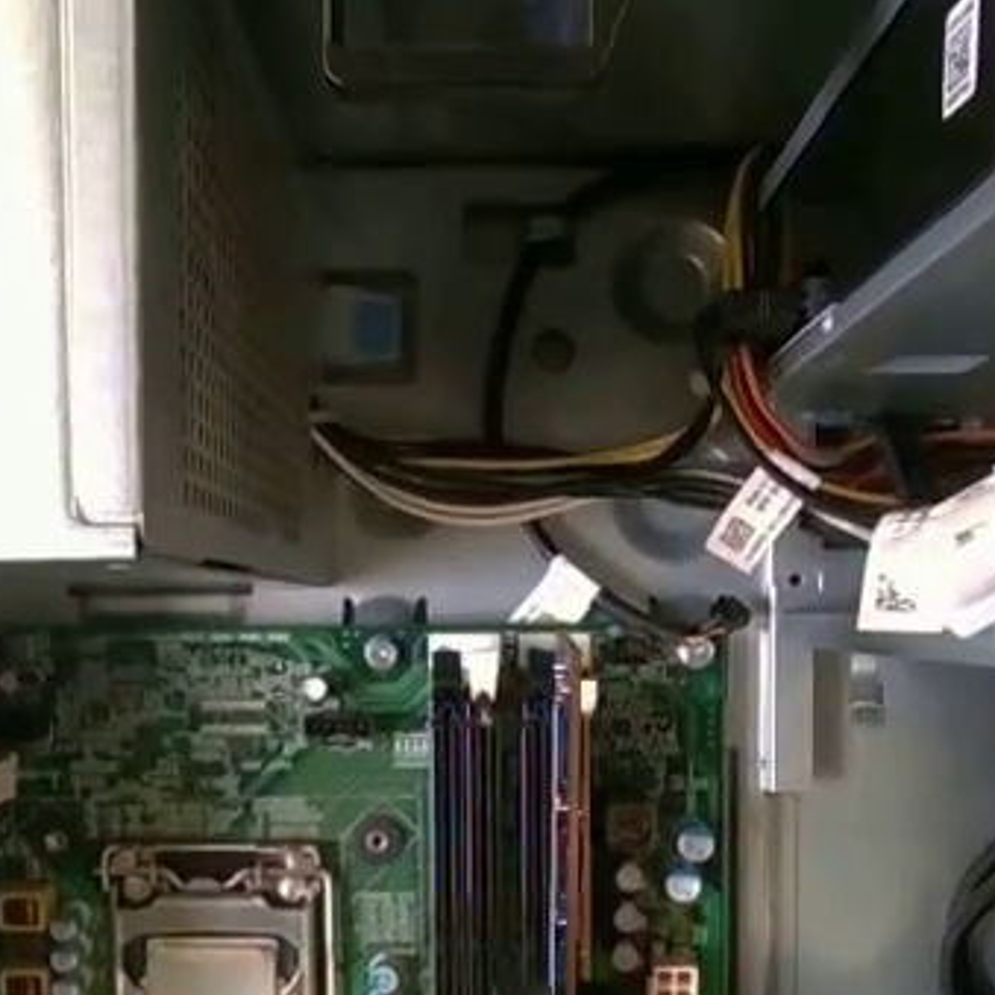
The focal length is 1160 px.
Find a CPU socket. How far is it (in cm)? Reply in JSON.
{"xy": [221, 937], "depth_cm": 26.6}
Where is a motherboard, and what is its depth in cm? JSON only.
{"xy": [45, 905], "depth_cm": 26.5}
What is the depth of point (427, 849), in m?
0.27
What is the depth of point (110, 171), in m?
0.12
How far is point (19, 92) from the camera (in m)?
0.12
